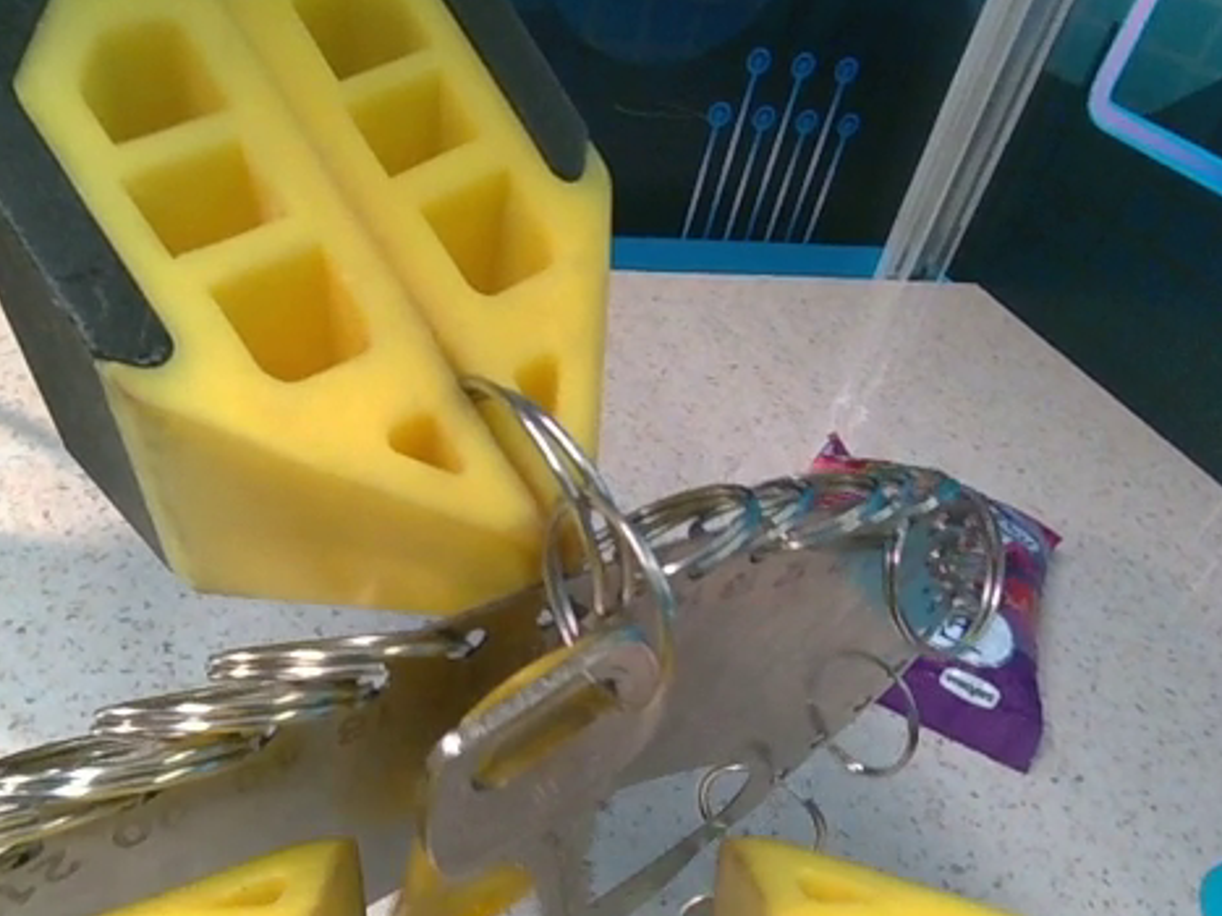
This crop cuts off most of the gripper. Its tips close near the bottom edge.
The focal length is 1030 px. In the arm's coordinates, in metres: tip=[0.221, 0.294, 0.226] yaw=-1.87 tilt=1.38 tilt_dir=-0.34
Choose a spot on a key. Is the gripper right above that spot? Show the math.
Key: pixel (527, 749)
Going straight down, the gripper lands: below the picture
Offset right in the picture: about -0.004 m
Offset up in the picture: about 0.006 m
Picture right, in the arm's axes = (cos(yaw), sin(yaw)) = (cos(-1.87), sin(-1.87)) = (-0.295, -0.956)
Picture up, in the arm's axes = (-sin(yaw), cos(yaw)) = (0.956, -0.295)
Move = offset right * picture right + offset up * picture up = -0.004 * (-0.295, -0.956) + 0.006 * (0.956, -0.295) = (0.007, 0.002) m
New position = tip + move = (0.221, 0.294) + (0.007, 0.002) = (0.228, 0.296) m
Length of the move = sqrt(0.007^2 + 0.002^2) = 0.007 m
Lined up (within 0.02 m)? 0.007 < 0.02, so yes
